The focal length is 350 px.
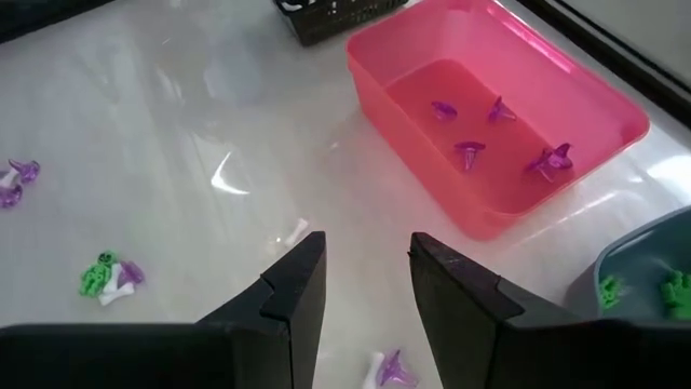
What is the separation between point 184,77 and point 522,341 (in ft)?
1.293

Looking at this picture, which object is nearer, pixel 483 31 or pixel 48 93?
pixel 483 31

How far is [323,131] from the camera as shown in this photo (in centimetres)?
31.5

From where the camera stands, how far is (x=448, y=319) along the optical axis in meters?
0.080

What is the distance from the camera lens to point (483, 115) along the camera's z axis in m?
0.302

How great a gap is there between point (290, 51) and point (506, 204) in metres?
0.260

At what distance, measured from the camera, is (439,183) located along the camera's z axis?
239 millimetres

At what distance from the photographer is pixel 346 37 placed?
1.212ft

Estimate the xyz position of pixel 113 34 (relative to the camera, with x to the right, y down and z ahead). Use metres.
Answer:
(-0.274, -0.188, 0.413)

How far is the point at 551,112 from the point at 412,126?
0.126 m

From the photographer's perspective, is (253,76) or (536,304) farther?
(253,76)

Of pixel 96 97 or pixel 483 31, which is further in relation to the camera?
pixel 96 97

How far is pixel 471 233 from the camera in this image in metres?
0.248

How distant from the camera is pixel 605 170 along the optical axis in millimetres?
271

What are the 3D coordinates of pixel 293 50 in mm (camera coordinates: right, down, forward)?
(-53, -149, 368)

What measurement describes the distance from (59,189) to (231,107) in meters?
0.169

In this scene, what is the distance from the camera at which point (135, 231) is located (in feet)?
0.934

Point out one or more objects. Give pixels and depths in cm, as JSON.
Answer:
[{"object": "pink bin", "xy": [507, 129], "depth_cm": 29.4}]
